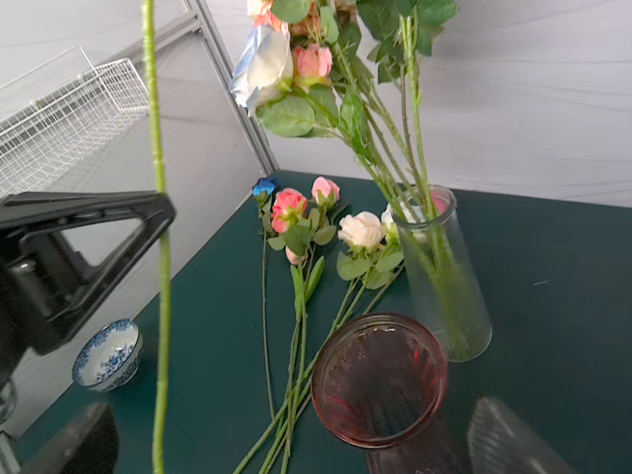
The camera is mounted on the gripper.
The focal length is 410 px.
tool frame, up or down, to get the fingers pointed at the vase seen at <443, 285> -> Down.
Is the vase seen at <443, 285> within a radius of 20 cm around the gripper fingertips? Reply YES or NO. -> NO.
